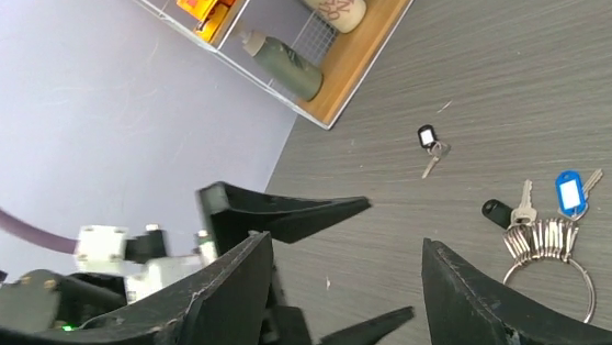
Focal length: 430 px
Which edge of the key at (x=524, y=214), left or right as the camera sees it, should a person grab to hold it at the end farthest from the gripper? right
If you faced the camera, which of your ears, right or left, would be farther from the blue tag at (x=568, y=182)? right
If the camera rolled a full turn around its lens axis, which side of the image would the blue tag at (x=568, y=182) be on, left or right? right
